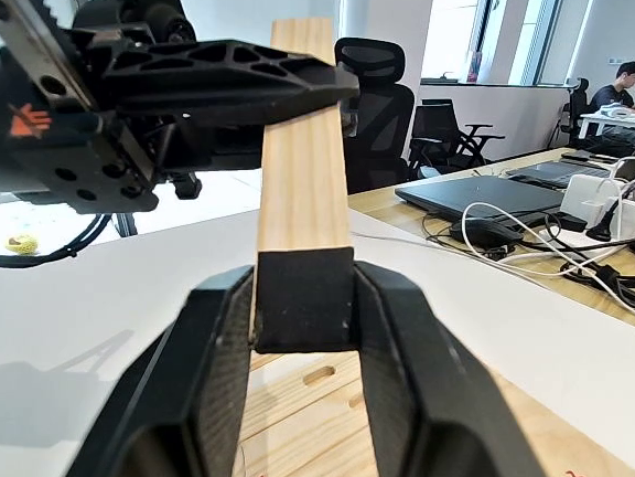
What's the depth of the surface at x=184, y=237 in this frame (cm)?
Roughly 54.2 centimeters
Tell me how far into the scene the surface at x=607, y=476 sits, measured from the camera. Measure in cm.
Roughly 20.6 centimeters
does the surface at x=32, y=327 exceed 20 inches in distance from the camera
No
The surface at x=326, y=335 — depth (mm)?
Roughly 89 millimeters
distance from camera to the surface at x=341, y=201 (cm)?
Roughly 10.5 centimeters
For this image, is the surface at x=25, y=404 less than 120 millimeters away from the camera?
No
